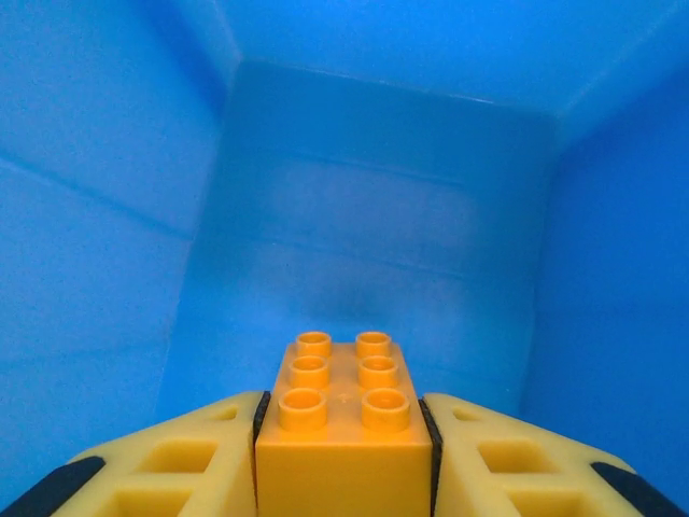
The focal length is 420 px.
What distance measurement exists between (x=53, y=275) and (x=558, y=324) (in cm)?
13.7

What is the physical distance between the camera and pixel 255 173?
0.522ft

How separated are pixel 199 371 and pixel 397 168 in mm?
103

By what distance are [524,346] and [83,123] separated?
0.146 meters

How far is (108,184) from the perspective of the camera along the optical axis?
0.341 feet

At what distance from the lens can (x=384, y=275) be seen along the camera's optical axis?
0.502 ft

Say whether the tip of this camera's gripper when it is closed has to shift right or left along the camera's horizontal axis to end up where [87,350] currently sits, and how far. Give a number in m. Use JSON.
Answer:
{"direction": "left", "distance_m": 0.065}

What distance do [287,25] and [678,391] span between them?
0.143 m

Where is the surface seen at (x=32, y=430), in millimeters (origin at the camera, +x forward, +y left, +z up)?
(94, 68, -38)

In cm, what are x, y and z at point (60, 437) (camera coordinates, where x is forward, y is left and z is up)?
(10.4, 6.9, -4.4)

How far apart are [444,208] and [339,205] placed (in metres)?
0.038

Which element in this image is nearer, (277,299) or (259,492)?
(259,492)

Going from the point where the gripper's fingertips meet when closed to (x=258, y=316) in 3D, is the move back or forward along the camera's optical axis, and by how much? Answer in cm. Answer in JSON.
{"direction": "forward", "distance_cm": 5.9}

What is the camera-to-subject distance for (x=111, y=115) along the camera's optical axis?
0.100 m

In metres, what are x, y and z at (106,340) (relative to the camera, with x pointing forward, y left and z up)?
(0.115, 0.064, -0.022)

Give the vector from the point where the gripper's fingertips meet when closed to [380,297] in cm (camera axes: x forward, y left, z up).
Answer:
(5.9, -1.4, 2.1)

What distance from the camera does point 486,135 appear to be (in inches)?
6.20

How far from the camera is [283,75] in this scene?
16.2 cm

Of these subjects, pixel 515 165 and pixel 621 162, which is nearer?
pixel 621 162

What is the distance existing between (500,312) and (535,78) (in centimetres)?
8.0

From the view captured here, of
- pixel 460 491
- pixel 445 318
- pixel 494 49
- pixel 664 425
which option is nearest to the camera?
pixel 460 491

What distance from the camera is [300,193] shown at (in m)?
0.158

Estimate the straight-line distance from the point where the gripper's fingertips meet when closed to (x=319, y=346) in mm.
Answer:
18

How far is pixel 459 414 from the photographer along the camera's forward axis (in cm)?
8.0

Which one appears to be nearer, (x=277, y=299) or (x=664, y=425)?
(x=664, y=425)

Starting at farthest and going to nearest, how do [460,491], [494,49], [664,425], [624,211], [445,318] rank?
[445,318] → [494,49] → [624,211] → [664,425] → [460,491]

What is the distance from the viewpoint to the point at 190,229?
0.498 feet
